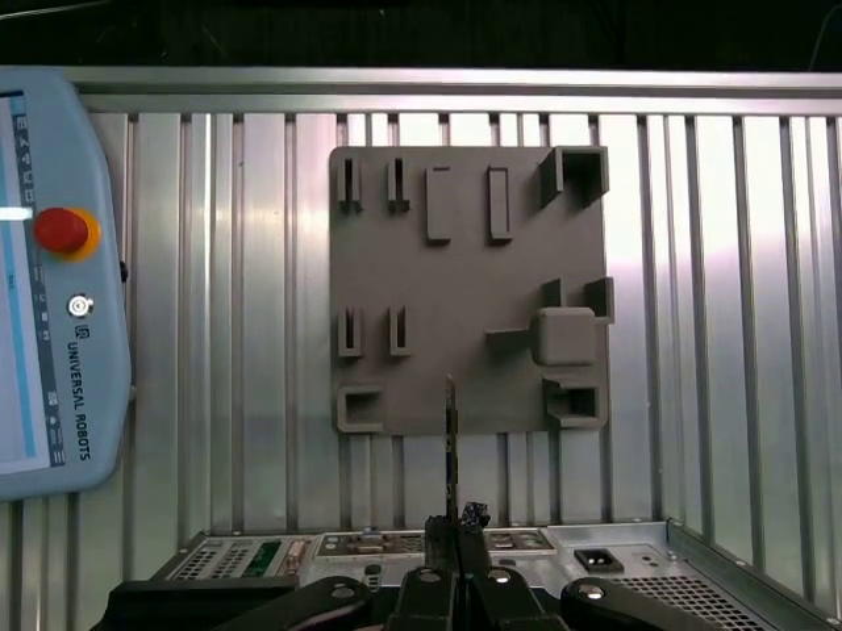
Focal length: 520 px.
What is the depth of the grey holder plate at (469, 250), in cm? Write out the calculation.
True size ≈ 21.4 cm
Opposite edges: (471, 147), (471, 431)
Size in pixels = 431 - 147 = 284 px
Depth = focal length · true size / size in pixels = 520 · 21.4 / 284 = 39.2 cm
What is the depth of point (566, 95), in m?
0.414
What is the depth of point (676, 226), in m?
0.406
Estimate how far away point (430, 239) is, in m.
0.381
